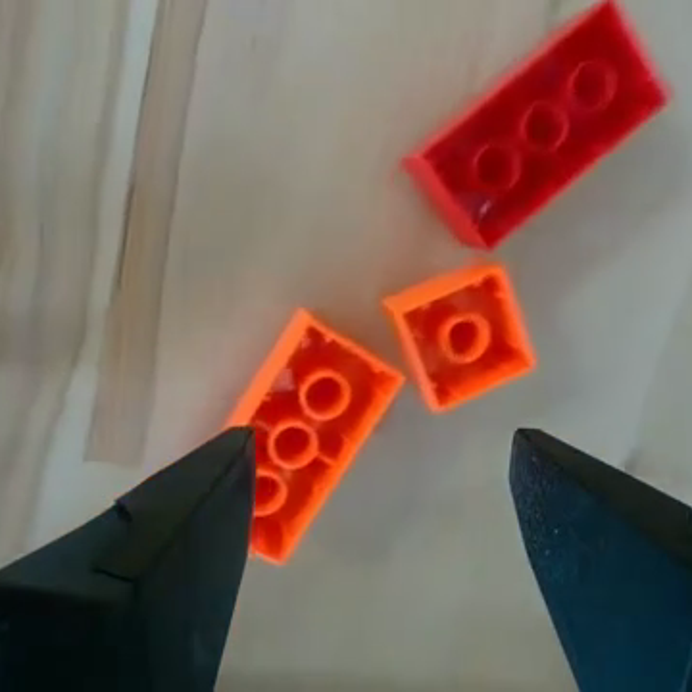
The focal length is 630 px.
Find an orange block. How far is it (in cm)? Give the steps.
Position in the image: (318, 396)
Opposite edges: (238, 404), (342, 472)
Apparent size = sqrt((342 - 238)^2 + (472 - 404)^2) = 124 px
Actual size ≈ 3.4 cm
Distance = focal length * actual size / apparent size = 630 * 3.4 / 124 = 17.3 cm
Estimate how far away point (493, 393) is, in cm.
20.1
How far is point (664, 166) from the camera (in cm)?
19.4
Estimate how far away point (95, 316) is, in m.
0.173
